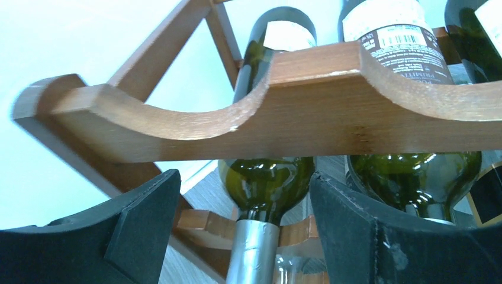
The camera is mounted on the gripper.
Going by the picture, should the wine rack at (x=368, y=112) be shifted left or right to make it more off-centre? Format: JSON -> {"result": "right"}
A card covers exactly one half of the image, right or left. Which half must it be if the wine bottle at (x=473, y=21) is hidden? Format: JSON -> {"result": "right"}
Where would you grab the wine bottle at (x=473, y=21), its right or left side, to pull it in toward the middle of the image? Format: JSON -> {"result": "left"}
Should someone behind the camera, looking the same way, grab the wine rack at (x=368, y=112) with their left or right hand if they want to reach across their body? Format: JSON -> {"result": "left"}
